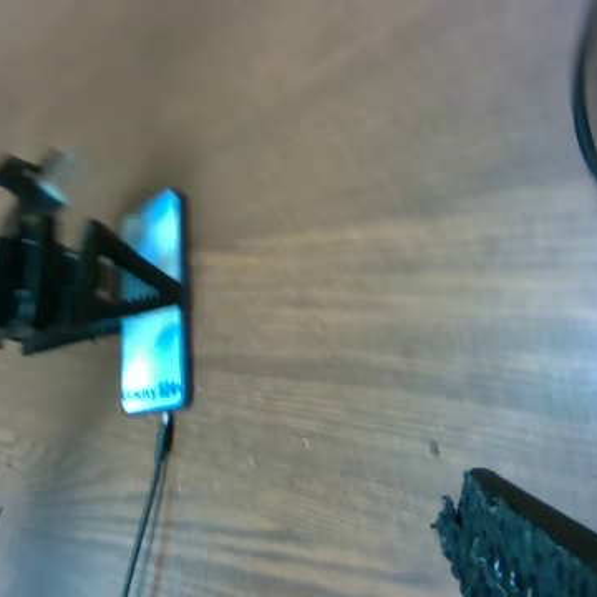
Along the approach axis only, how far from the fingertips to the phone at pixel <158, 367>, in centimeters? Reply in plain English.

The phone at pixel <158, 367> lies ahead of the gripper tips, along the gripper axis, by 25.1 cm.

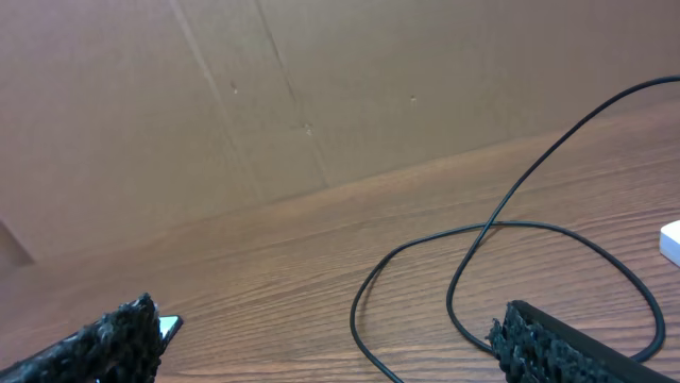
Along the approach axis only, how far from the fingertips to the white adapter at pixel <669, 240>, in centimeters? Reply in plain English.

The white adapter at pixel <669, 240> lies ahead of the gripper tips, along the gripper axis, by 16.7 cm.

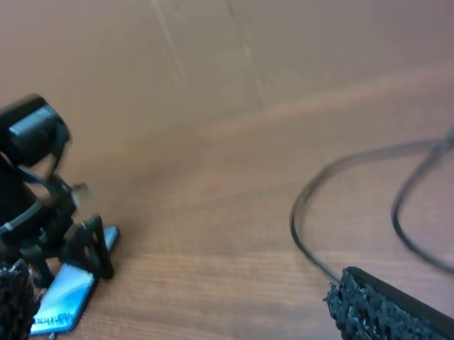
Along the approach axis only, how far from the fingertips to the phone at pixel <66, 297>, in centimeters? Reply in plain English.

The phone at pixel <66, 297> lies ahead of the gripper tips, along the gripper axis, by 20.1 cm.

